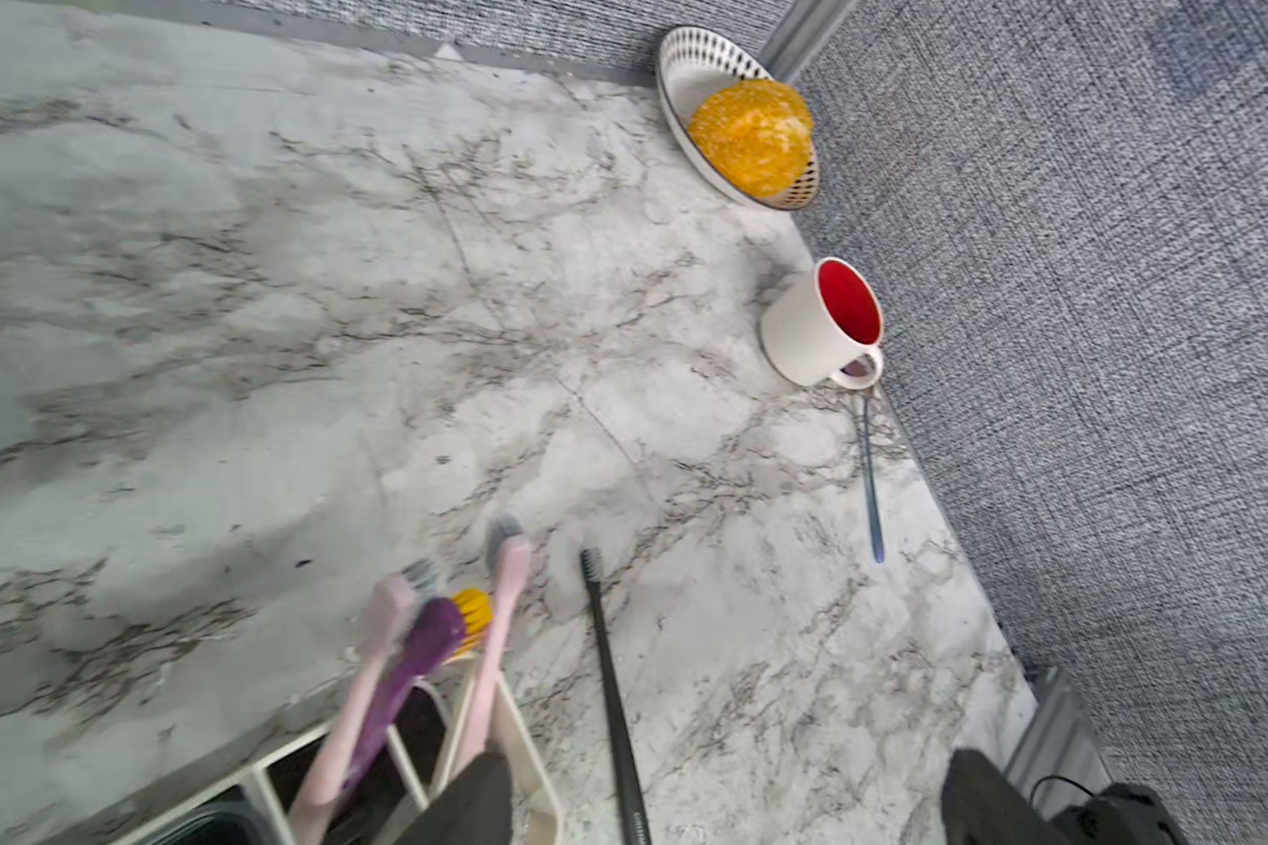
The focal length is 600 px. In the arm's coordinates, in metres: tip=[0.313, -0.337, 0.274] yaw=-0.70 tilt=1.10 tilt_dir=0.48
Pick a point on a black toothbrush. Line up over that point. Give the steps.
Black toothbrush: at (617, 728)
Where the gripper would land: (384, 786)
Offset right in the picture ≈ 0.115 m
Offset up in the picture ≈ 0.028 m
Picture right, in the arm's axes = (cos(yaw), sin(yaw)) = (cos(-0.70), sin(-0.70)) = (0.765, -0.644)
Picture up, in the arm's axes = (-sin(yaw), cos(yaw)) = (0.644, 0.765)
Move = offset right × picture right + offset up × picture up = 0.115 × (0.765, -0.644) + 0.028 × (0.644, 0.765) = (0.106, -0.053) m
Target = tip + move = (0.313, -0.337) + (0.106, -0.053) = (0.419, -0.390) m
Distance to move = √(0.106² + (-0.053)²) = 0.119 m
Lined up before the move (within 0.02 m)? 0.119 ≥ 0.02, so no
